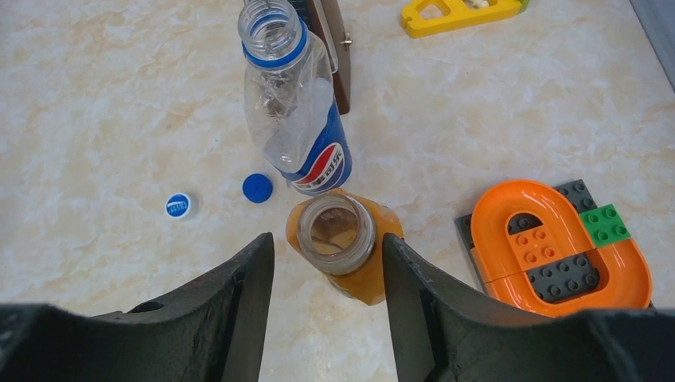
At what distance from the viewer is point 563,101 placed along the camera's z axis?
367 millimetres

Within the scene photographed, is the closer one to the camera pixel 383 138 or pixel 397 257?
pixel 397 257

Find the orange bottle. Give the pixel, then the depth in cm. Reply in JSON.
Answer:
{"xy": [336, 233], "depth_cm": 15.7}

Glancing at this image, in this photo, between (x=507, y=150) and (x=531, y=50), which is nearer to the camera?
(x=507, y=150)

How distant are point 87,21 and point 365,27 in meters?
0.388

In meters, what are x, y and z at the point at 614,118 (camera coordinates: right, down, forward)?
(0.289, -0.079, 0.356)

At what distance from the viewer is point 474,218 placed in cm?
31.3

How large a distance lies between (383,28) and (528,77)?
6.96 inches

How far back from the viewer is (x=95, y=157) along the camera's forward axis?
40.5 centimetres

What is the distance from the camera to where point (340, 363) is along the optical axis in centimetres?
31.2

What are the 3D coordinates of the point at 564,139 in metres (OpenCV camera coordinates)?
(0.236, -0.056, 0.354)

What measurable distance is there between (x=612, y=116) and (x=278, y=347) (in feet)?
1.353

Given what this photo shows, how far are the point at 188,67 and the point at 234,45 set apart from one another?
0.210 ft

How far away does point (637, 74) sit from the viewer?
1.207ft

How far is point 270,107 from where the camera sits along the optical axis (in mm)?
189

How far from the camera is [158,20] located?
0.460 metres

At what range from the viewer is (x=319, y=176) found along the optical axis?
25.4 centimetres

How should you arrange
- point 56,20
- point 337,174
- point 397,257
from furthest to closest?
point 56,20
point 337,174
point 397,257
